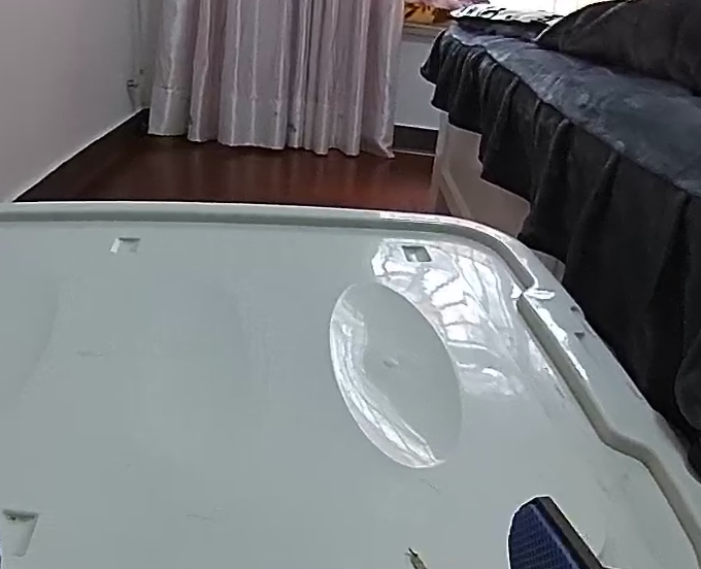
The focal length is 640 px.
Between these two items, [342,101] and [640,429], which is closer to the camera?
[640,429]

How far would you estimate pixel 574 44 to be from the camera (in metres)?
0.81

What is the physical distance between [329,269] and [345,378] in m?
0.13

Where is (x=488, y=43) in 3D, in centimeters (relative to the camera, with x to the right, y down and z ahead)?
(24.3, -40.8, 101.1)

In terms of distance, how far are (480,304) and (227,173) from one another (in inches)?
59.65

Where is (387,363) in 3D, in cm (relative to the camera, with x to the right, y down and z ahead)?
(2.1, 4.5, 36.4)

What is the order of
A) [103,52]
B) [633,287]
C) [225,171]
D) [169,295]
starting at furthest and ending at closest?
[225,171] > [103,52] > [633,287] > [169,295]

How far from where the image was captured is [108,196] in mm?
1601

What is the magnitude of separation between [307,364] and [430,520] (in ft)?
0.42

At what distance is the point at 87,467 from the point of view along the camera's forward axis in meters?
0.26

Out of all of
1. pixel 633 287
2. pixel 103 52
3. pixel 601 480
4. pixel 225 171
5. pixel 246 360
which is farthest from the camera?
pixel 225 171

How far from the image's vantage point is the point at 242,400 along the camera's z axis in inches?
12.54

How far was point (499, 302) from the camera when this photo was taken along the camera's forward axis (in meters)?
0.45

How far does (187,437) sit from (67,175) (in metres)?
1.43

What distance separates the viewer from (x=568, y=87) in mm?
648

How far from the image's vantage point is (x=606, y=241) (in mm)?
509

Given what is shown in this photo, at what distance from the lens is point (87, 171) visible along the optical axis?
1.64m

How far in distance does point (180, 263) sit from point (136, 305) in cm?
6.8

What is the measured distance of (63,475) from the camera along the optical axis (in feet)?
0.82

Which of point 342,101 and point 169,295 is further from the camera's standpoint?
point 342,101

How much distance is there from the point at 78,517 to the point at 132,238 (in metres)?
0.29

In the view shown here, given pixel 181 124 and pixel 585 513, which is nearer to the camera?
pixel 585 513

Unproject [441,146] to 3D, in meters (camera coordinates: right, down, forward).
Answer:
(0.231, -0.341, 1.543)
